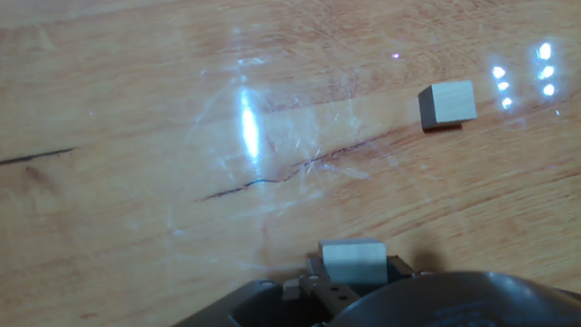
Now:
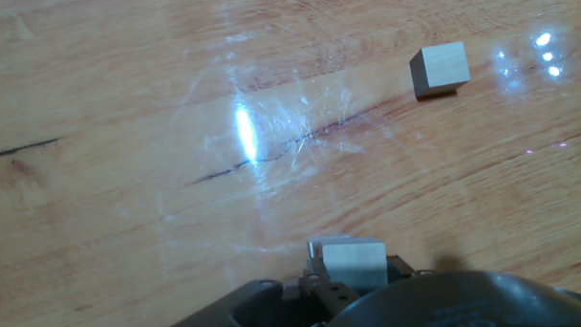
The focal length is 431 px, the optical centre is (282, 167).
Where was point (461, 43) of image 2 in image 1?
[469, 82]
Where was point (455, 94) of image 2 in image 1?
[460, 127]
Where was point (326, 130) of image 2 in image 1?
[334, 155]
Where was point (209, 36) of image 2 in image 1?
[227, 58]
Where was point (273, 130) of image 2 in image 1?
[284, 152]
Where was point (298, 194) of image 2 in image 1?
[304, 216]
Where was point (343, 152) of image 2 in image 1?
[350, 177]
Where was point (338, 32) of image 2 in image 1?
[352, 61]
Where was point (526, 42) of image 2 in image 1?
[530, 82]
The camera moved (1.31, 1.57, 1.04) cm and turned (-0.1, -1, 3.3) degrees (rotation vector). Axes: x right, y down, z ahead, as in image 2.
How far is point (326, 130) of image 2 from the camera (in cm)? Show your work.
Same point in image 1: (334, 155)
Lens distortion: small
Without the rotation = (334, 155) rotated by (0.1, 1, -3.3) degrees = (341, 151)
Parallax in y = 151 − 130 = 21 px
Pixels from centre = 151 − 167 = -16 px
Depth = (focal length × move down − pixels from centre × move ahead) / parallax = (431 × 1.57 − (-16) × 1.04) / 21 = (676.67 − (-16.64)) / 21 = 693.31 / 21 = 33.0 cm
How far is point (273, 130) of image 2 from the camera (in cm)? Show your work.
Same point in image 1: (284, 152)
Lens distortion: small
Without the rotation = (284, 152) rotated by (0.1, 1, -3.3) degrees = (291, 151)
Parallax in y = 151 − 130 = 21 px
Pixels from centre = 151 − 167 = -16 px
Depth = (focal length × move down − pixels from centre × move ahead) / parallax = (431 × 1.57 − (-16) × 1.04) / 21 = (676.67 − (-16.64)) / 21 = 693.31 / 21 = 33.0 cm
